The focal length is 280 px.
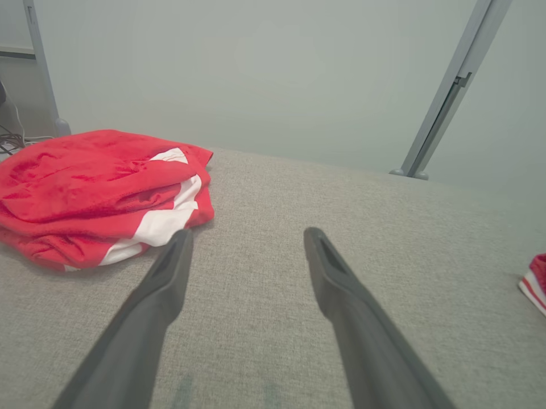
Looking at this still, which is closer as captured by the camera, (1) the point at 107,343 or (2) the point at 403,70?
(1) the point at 107,343

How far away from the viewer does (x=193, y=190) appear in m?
0.28

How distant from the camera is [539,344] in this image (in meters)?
0.21

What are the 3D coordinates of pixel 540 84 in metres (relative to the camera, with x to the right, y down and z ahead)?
(0.635, -0.284, 0.674)

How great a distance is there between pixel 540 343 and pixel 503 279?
0.06 m

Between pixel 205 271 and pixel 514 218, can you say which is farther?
pixel 514 218

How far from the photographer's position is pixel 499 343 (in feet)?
0.69

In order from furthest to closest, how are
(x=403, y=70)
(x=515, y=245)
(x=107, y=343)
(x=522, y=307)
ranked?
(x=403, y=70), (x=515, y=245), (x=522, y=307), (x=107, y=343)

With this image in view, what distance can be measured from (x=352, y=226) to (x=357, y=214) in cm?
2.7

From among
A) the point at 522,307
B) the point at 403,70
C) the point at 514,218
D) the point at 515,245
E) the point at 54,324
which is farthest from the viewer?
the point at 403,70

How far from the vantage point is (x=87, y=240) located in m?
0.19

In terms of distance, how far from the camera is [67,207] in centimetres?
19.9

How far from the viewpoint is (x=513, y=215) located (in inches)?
15.29

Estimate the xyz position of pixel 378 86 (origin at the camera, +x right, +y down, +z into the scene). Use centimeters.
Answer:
(25.1, -28.2, 68.1)

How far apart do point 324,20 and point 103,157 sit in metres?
0.55

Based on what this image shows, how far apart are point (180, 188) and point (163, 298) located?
210mm

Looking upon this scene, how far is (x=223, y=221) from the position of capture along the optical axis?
0.27 metres

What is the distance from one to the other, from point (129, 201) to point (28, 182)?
105 mm

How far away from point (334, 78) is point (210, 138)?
0.35 metres

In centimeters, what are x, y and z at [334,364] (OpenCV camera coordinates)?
(3.8, 9.9, 17.9)

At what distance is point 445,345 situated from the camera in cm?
20.1

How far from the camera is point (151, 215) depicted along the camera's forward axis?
21.6 cm

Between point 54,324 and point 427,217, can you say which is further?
point 427,217
